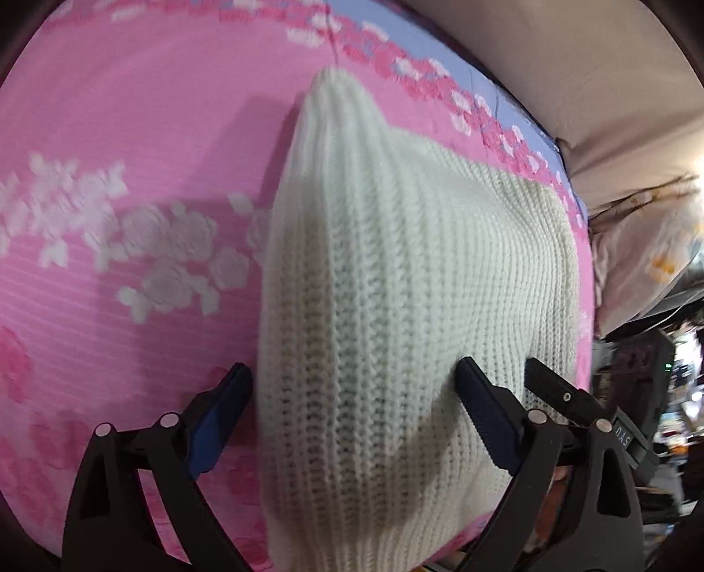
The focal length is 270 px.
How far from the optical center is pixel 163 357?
0.086 meters

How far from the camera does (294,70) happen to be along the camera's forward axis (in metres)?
0.136

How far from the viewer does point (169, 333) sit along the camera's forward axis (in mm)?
89

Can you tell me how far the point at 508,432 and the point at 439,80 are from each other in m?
0.336

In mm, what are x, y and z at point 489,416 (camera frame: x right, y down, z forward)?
(48, 44, 77)

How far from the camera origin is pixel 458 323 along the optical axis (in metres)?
0.109

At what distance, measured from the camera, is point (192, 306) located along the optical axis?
95 mm

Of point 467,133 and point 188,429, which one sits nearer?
point 188,429

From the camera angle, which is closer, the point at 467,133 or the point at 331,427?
the point at 331,427

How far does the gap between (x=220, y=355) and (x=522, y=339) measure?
0.516 feet

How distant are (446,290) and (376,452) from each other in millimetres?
68

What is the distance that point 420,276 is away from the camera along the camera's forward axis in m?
0.100

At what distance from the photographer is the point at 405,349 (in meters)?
0.092

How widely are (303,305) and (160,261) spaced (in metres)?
0.063

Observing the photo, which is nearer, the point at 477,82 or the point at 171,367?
the point at 171,367

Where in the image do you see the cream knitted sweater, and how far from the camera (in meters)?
(396,286), 0.095 meters

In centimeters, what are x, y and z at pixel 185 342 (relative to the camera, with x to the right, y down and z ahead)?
(-6.5, 2.1, 9.2)

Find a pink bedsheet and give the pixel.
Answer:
(132,145)

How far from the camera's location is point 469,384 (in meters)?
0.094
